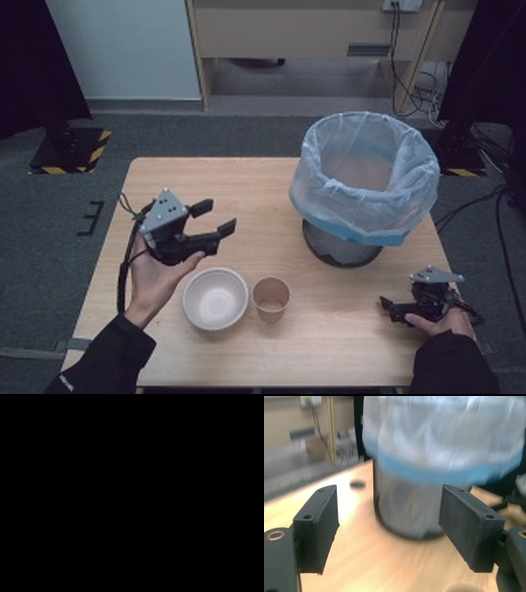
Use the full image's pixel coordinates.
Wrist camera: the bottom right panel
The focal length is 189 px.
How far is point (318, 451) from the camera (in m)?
1.994
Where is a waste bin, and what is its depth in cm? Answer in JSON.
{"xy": [429, 471], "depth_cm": 23.9}
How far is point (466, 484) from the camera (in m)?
0.261
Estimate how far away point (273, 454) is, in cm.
205.5
